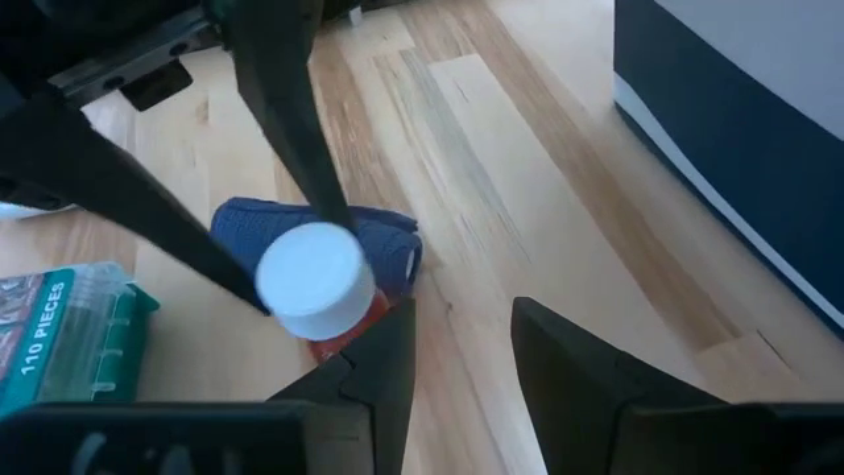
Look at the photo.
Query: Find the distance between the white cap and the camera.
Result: About 0.118m from the camera.
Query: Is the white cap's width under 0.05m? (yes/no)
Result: Yes.
